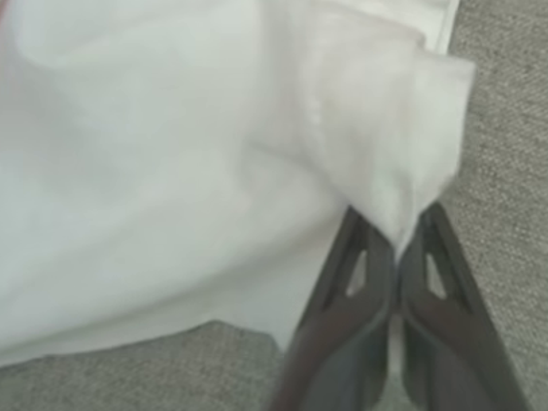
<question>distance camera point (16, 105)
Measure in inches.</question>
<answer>4.9 in</answer>
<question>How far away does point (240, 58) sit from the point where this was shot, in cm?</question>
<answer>11.3 cm</answer>
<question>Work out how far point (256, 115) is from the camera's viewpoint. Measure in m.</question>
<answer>0.114 m</answer>
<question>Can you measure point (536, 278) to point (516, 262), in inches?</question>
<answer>0.2 in</answer>
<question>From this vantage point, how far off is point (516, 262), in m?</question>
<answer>0.128 m</answer>
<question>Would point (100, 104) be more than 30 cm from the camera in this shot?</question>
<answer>no</answer>
